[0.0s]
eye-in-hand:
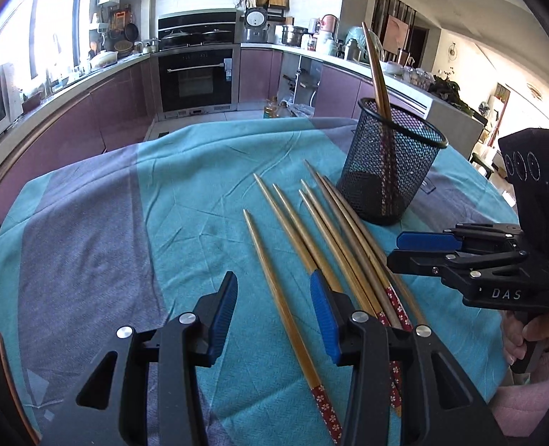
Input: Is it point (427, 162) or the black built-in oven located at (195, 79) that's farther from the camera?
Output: the black built-in oven located at (195, 79)
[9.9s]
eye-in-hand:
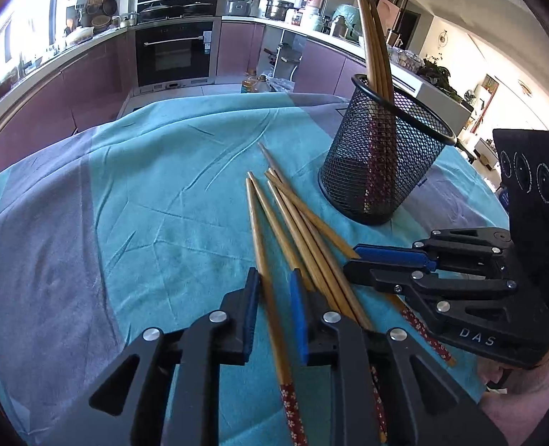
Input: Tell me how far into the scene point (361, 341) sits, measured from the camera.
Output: 6.7 cm
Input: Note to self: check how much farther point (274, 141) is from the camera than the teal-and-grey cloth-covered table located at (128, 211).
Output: 8.0 cm
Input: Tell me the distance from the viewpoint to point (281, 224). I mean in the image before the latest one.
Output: 17.8 cm
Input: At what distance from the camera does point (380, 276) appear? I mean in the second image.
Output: 11.6 cm
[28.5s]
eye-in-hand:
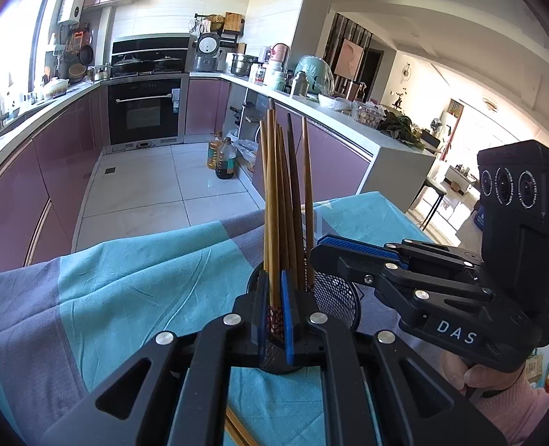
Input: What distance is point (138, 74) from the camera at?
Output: 140.8 cm
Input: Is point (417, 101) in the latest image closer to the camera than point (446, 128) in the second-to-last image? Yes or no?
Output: no
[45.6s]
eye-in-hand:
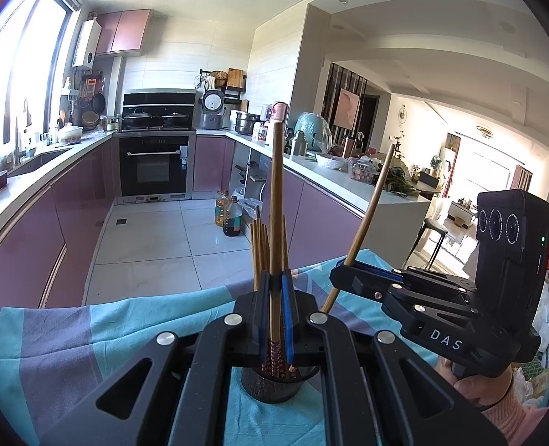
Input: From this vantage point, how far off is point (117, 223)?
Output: 164.5 cm
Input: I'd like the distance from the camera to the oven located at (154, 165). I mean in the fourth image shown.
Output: 196.1 cm
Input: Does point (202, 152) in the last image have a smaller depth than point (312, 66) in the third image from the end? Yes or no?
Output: no
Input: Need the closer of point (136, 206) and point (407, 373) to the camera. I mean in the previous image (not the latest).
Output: point (407, 373)
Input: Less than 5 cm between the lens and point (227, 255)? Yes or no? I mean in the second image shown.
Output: no
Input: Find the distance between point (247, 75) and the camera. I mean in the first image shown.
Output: 199.5 cm
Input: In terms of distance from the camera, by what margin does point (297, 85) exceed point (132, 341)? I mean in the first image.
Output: 153.5 cm
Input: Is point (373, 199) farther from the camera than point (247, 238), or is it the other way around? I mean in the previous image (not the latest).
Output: point (373, 199)
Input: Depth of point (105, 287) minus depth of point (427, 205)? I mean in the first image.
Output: -11.2 cm
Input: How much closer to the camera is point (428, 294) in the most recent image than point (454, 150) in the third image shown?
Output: 326.4 cm
